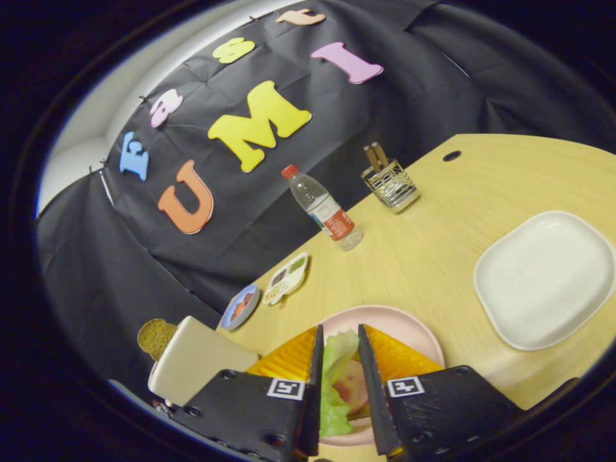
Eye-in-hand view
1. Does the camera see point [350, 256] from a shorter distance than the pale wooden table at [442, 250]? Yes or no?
No
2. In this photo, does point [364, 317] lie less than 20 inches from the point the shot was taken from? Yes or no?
Yes
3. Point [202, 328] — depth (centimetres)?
Roughly 26.4 centimetres
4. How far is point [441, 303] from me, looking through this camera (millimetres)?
Roughly 173 millimetres
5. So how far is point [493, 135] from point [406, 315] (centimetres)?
Roughly 58.6 centimetres
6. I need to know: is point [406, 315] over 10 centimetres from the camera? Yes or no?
Yes
